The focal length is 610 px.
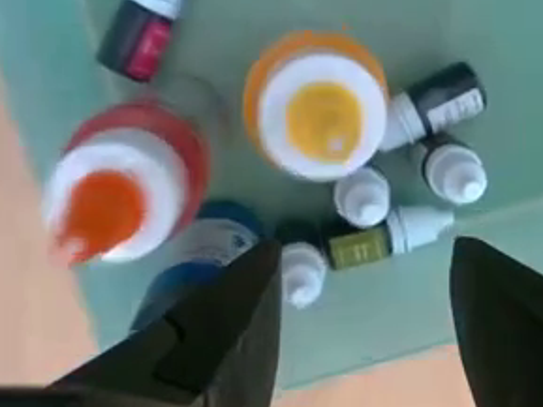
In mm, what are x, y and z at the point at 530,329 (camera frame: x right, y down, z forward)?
(32, 16, 74)

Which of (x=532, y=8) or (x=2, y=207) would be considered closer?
(x=532, y=8)

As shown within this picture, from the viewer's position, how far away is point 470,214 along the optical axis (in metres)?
0.229

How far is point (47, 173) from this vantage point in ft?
0.737

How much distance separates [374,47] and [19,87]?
125 millimetres

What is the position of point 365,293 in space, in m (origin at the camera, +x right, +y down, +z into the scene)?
(0.037, 0.035, 0.239)

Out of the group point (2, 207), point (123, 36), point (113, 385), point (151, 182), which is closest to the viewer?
point (113, 385)

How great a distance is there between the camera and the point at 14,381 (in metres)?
0.251

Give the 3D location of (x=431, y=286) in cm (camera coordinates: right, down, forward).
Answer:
(6.3, 3.2, 23.7)

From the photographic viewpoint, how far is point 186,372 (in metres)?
0.062

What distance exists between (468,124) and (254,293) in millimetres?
161

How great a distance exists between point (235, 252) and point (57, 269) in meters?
0.079

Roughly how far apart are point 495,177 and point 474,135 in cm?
1.8

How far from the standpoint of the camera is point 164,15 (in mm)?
186

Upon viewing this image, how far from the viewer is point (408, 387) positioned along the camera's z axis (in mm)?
251

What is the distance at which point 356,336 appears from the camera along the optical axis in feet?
0.801

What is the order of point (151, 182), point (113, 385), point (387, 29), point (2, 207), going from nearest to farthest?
point (113, 385)
point (151, 182)
point (387, 29)
point (2, 207)

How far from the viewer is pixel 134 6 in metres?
0.185

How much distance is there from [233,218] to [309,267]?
3.2 cm

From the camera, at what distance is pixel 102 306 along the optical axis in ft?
0.787

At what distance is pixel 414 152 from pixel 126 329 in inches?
5.07

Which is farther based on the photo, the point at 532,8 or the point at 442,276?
the point at 442,276
